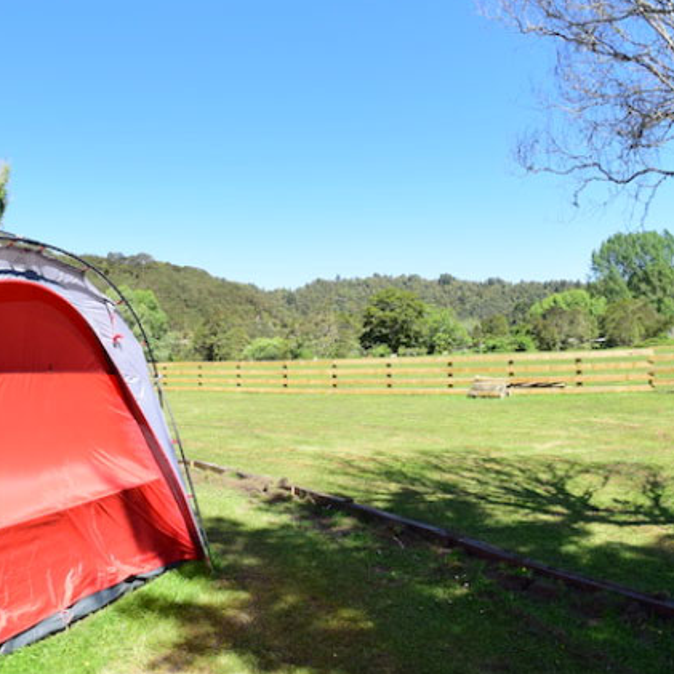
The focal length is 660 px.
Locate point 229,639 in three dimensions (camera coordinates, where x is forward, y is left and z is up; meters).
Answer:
(3.74, 0.62, -1.70)

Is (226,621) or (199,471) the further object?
(199,471)

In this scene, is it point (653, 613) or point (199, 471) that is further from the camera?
point (199, 471)

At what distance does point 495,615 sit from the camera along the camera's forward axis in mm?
4150

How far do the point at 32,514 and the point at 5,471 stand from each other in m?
0.31

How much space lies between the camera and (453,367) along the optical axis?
18.2m

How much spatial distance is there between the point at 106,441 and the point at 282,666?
6.07 feet

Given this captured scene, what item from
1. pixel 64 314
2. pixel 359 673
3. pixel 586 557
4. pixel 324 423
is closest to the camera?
pixel 359 673

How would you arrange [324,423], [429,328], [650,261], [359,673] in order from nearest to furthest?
[359,673] → [324,423] → [429,328] → [650,261]

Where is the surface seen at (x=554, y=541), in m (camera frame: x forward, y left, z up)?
(5.60, -1.70, -1.62)

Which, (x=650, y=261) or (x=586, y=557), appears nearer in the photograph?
(x=586, y=557)

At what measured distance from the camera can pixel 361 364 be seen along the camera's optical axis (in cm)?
1971

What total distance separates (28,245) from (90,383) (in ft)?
3.46

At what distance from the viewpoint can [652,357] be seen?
16857mm

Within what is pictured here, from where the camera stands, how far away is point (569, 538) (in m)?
5.70

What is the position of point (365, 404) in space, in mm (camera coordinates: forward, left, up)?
(16569, -636, -1638)

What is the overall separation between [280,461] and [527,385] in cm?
1017

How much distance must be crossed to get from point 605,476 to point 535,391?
9.33 m

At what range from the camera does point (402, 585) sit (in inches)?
180

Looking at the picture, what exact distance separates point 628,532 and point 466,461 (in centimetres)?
330

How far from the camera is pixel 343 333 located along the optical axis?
196ft

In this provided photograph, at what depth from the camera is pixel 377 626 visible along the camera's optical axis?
396 centimetres

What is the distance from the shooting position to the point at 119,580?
422 cm
